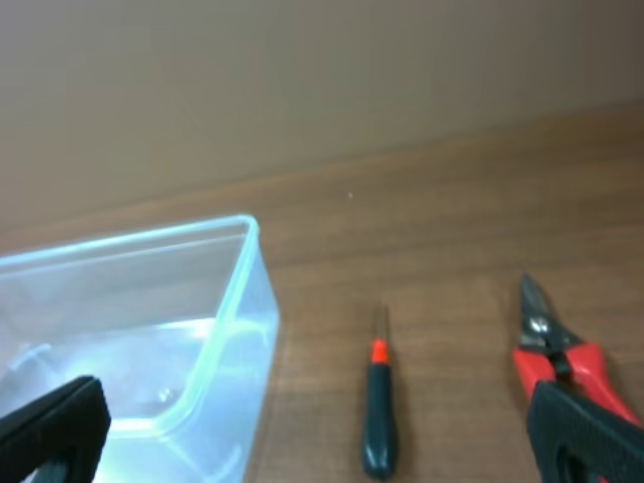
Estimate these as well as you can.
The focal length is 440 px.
Measuring the pliers at pixel (x=560, y=360)'s sideways offset from the gripper along the camera's right-to-left axis, is it negative or positive? Answer: negative
Suppose the robot is aiming for the pliers at pixel (x=560, y=360) but is positioned above the black-handled screwdriver at pixel (x=381, y=431) by mistake. To fix this, should it move right or left? Answer: right
